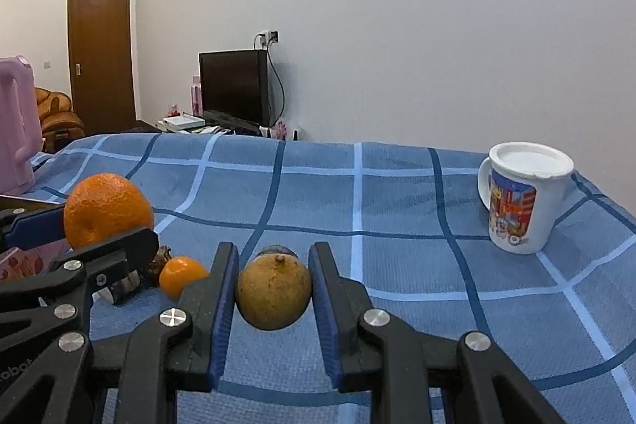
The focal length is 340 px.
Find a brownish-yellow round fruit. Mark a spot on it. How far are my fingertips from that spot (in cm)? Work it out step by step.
Where the fingertips would meet: pixel (273, 258), depth: about 12.9 cm
Brownish-yellow round fruit: pixel (273, 295), depth: about 10.1 cm
Forward = object depth - fingertip depth = 10.1 - 12.9 = -2.8 cm
Right of the fingertips: about 0.0 cm
Down from the fingertips: about 0.4 cm
Straight-line distance = sqrt(forward^2 + right^2 + down^2) = sqrt((-2.8)^2 + 0.0^2 + 0.4^2) = 2.8 cm
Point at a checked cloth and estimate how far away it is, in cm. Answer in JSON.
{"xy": [377, 226], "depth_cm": 36.3}
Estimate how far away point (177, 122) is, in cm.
244.9
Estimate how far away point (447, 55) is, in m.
1.14
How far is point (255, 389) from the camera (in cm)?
17.3
